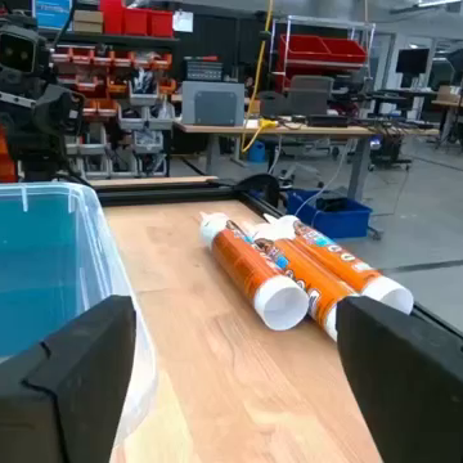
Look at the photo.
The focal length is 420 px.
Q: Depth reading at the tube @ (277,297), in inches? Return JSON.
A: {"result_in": 15.8}
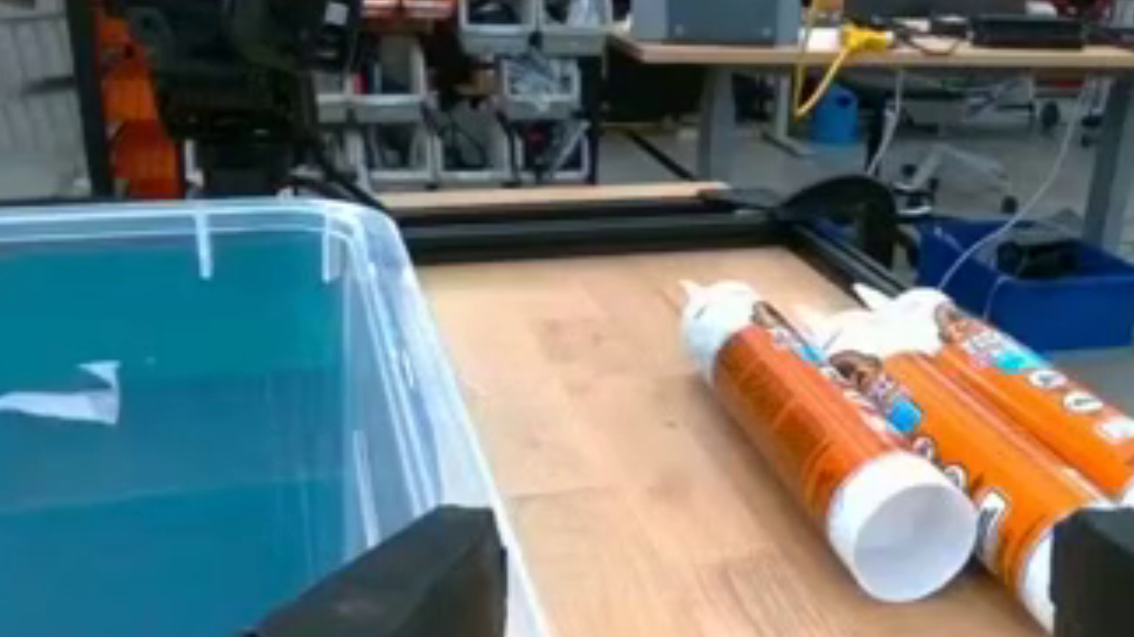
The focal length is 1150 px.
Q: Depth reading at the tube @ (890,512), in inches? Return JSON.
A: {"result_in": 15.8}
